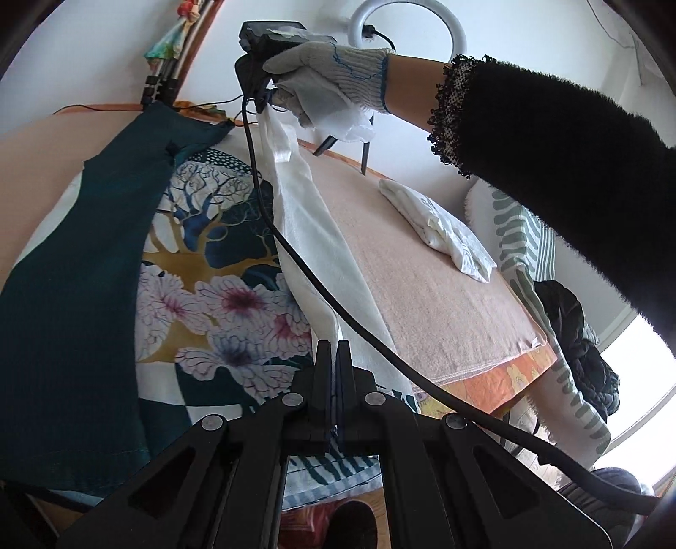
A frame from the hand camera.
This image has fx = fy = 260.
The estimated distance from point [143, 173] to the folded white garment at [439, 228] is 40.9 centimetres.
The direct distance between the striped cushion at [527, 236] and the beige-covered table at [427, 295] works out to 73.7 centimetres.
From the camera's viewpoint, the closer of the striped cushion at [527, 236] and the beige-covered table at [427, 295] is the beige-covered table.
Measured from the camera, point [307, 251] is 20.3 centimetres away.
